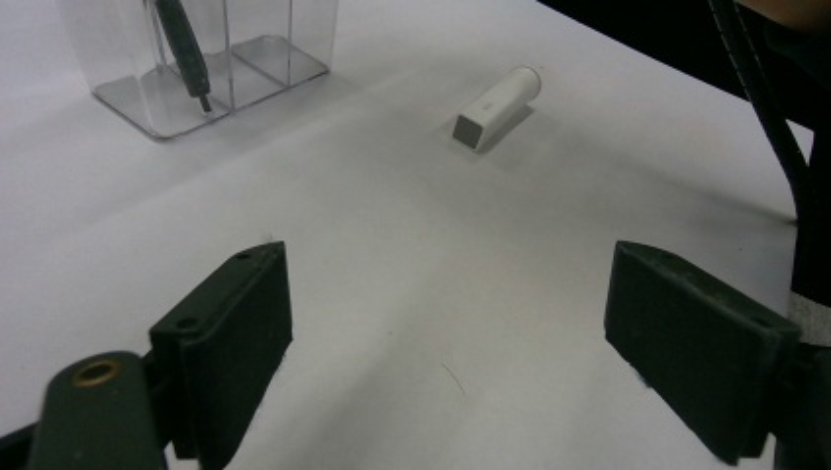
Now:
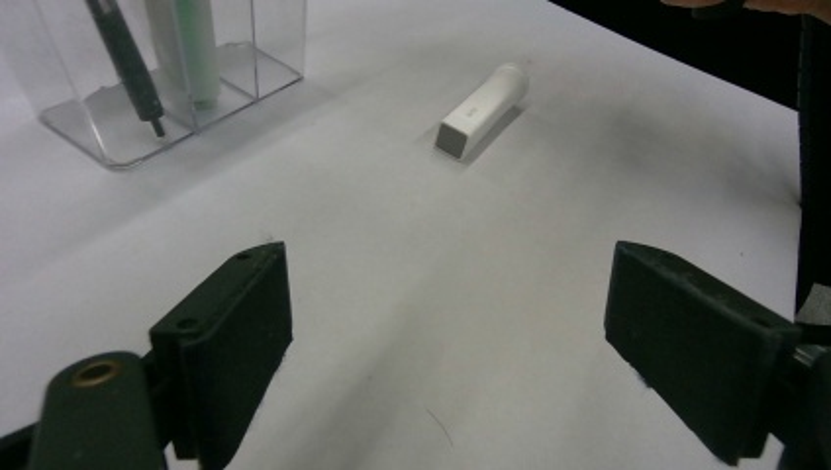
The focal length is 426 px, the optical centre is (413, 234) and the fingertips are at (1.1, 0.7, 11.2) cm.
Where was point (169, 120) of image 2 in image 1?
[211, 99]
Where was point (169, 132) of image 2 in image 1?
[213, 109]
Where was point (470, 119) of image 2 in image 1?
[486, 113]
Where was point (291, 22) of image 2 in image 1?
[320, 20]
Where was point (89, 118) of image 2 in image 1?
[141, 93]
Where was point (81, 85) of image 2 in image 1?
[139, 61]
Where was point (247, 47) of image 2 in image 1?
[281, 41]
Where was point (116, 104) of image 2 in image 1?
[168, 80]
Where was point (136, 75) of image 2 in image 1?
[188, 54]
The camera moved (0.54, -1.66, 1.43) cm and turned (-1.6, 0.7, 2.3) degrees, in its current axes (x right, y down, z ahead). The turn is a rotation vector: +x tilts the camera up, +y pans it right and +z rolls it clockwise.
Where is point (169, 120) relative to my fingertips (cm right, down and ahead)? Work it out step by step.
Same point in image 1: (211, 99)
Lens distortion: small
Without the rotation = (211, 99) rotated by (1.6, -0.7, -2.3) degrees = (197, 93)
Shift in x = 197 - 169 = 28 px
Pixels from centre = 197 - 413 = -216 px
Depth = (focal length * move right - pixels from centre * move ahead) / shift = (426 * 0.54 - (-216) * 1.43) / 28 = (230.04 - (-308.88)) / 28 = 538.92 / 28 = 19.2 cm
Right of the camera = (x - centre x) * depth / focal length = (169 - 413) * 19.2 / 426 = -11.0 cm
Down from the camera = (y - centre y) * depth / focal length = (120 - 234) * 19.2 / 426 = -5.1 cm
Offset = (right, down, depth) - fingertips = (-11.0, -5.1, 19.2) - (1.1, 0.7, 11.2) = (-12.1, -5.8, 8.0) cm
Would the fingertips close on that exact spot? no
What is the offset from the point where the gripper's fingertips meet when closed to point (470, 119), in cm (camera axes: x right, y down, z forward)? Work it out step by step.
Same point in image 1: (486, 113)
Lens distortion: small
Without the rotation = (486, 113) rotated by (1.6, -0.7, -2.3) degrees = (476, 98)
Shift in y = 98 - 119 = -21 px
Pixels from centre = 98 - 234 = -136 px
Depth = (focal length * move down - pixels from centre * move ahead) / shift = (426 * (-1.66) - (-136) * 1.43) / (-21) = (-707.16 - (-194.48)) / (-21) = -512.68 / (-21) = 24.4 cm
Right of the camera = (x - centre x) * depth / focal length = (470 - 413) * 24.4 / 426 = 3.3 cm
Down from the camera = (y - centre y) * depth / focal length = (119 - 234) * 24.4 / 426 = -6.6 cm
Offset = (right, down, depth) - fingertips = (3.3, -6.6, 24.4) - (1.1, 0.7, 11.2) = (2.2, -7.3, 13.2) cm
Would the fingertips close on that exact spot? no
